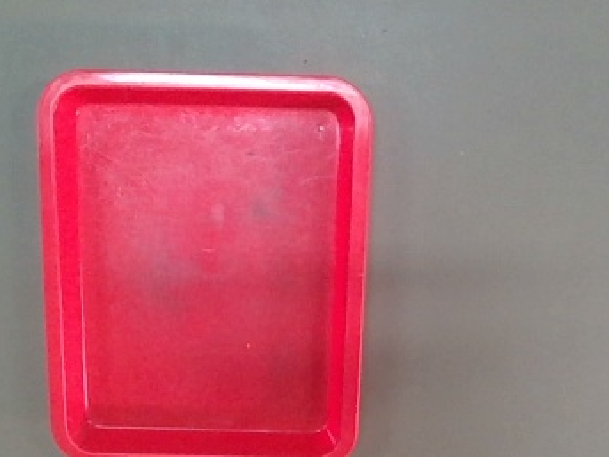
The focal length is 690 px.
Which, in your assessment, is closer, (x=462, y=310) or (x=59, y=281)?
(x=59, y=281)

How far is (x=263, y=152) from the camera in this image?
0.580m

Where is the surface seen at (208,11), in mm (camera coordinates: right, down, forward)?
(-78, -175, 567)

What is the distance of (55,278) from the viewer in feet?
1.856

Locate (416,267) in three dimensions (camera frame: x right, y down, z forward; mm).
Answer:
(97, 34, 597)

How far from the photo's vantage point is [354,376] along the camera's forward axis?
583 mm

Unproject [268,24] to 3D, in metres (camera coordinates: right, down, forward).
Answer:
(-0.029, -0.165, 0.569)

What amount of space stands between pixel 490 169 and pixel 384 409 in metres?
0.231

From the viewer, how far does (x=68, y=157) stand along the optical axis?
0.569 meters

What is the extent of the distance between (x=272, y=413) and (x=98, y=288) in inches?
7.44

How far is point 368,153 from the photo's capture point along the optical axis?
0.556 metres

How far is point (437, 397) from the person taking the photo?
613 mm

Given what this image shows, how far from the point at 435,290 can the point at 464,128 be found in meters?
0.140

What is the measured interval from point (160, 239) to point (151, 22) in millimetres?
177

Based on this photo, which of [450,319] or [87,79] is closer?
[87,79]

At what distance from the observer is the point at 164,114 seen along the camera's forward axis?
57.5cm

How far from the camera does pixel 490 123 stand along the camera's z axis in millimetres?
583

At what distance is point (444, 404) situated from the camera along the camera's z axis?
2.014ft

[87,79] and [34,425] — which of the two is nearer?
[87,79]

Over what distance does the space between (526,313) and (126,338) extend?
35.3cm
